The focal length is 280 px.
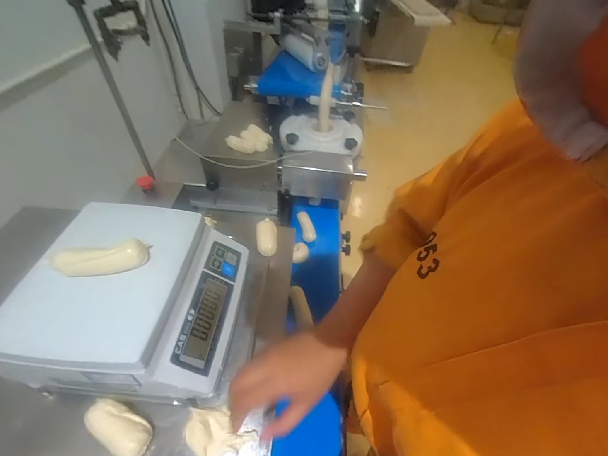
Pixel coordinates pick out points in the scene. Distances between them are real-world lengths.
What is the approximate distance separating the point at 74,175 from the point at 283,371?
104.6 cm

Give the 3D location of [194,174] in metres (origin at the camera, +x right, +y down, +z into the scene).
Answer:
(-0.426, -0.209, 1.084)

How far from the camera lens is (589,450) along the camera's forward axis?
13.1 centimetres

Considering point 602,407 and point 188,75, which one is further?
point 188,75

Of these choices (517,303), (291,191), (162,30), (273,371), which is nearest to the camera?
(517,303)

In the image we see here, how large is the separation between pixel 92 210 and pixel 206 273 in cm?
18.5

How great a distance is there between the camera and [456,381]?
18.3 cm

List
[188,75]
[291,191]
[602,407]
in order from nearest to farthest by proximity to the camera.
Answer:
1. [602,407]
2. [291,191]
3. [188,75]

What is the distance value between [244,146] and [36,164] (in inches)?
26.14

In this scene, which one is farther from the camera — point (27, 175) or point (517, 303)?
point (27, 175)

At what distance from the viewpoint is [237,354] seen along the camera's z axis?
441 millimetres

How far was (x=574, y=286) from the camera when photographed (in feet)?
0.499

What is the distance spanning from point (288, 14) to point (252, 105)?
0.409 meters

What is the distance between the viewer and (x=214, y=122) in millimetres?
1101

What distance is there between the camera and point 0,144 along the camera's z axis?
79.4 centimetres

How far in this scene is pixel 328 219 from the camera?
36.88 inches

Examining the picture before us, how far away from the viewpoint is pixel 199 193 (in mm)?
910

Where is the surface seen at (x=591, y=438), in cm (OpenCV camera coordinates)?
(13.6, 10.0, 13.2)

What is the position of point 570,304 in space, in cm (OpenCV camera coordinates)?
(14.4, 4.1, 15.0)

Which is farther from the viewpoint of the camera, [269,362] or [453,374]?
[269,362]

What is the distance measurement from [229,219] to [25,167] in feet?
2.066

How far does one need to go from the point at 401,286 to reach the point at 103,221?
0.407m

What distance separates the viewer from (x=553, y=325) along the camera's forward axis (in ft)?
0.496
